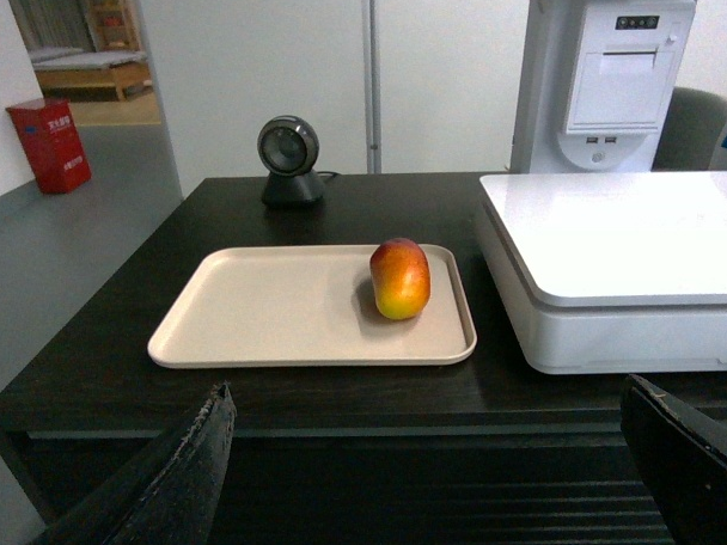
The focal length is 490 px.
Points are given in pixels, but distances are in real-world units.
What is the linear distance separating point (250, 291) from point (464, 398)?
27.1cm

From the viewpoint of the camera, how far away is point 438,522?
416 mm

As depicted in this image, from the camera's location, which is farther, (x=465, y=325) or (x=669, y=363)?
(x=465, y=325)

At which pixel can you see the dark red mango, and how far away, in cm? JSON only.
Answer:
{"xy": [399, 279], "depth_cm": 45.6}

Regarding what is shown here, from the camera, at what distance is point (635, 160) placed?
65.2 cm

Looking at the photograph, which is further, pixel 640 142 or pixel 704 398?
pixel 640 142

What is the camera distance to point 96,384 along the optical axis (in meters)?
0.42

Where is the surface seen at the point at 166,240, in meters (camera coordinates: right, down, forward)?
(-0.269, -0.043, 0.669)

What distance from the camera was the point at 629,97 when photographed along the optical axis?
1.892ft

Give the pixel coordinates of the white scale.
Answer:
(621, 244)

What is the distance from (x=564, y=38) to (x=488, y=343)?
0.39 meters

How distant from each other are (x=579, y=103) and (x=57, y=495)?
68.7cm

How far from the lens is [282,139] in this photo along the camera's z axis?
0.72m

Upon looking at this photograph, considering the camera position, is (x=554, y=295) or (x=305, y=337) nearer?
(x=554, y=295)

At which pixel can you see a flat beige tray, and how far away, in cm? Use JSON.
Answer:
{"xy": [274, 310], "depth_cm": 50.4}

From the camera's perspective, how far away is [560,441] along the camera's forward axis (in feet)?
1.25

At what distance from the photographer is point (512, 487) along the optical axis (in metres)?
0.40

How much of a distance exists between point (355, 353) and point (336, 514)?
14.1 cm

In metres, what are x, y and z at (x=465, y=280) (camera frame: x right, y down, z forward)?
(0.115, 0.009, 0.537)

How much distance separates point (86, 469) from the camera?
41.3 cm

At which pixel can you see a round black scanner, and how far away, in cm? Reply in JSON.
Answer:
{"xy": [289, 158], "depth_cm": 73.6}
